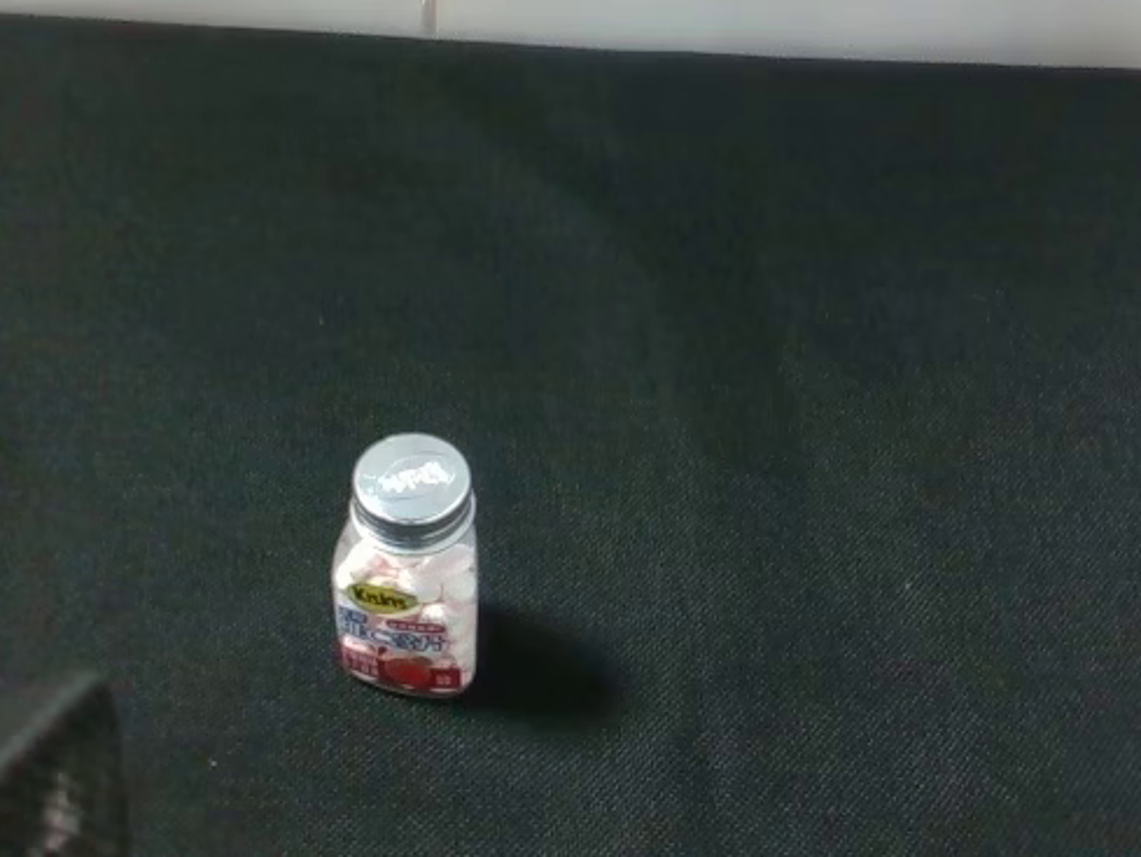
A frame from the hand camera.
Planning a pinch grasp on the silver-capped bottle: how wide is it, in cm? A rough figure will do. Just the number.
4
